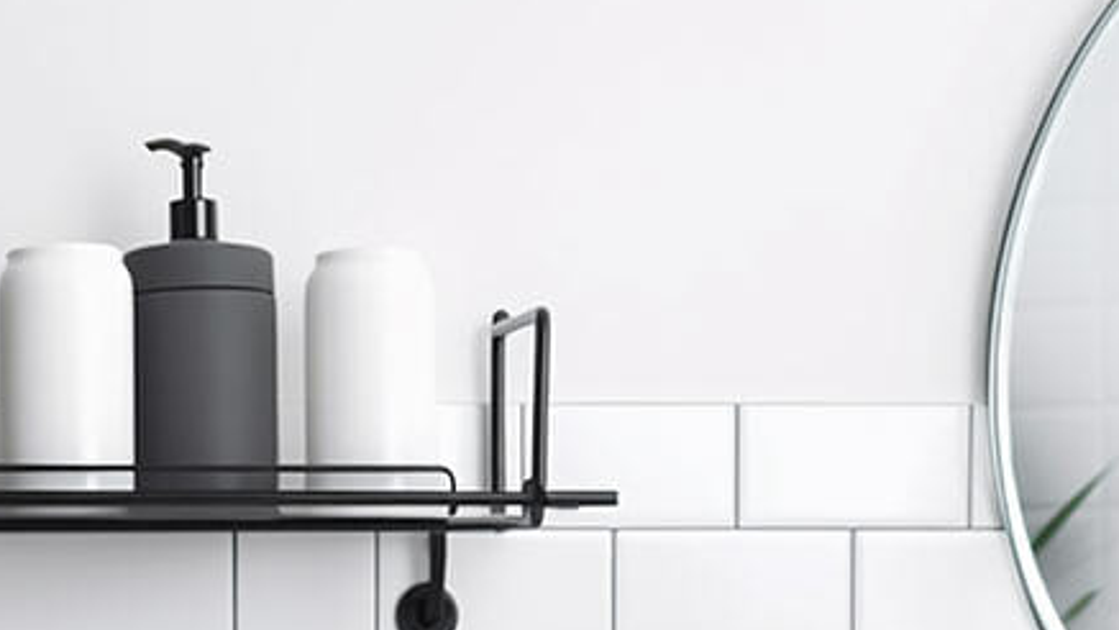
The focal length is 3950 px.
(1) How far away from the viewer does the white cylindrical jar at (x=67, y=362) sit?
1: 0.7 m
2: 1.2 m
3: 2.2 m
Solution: 3
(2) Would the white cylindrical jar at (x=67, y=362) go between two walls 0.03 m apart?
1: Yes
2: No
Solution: 2
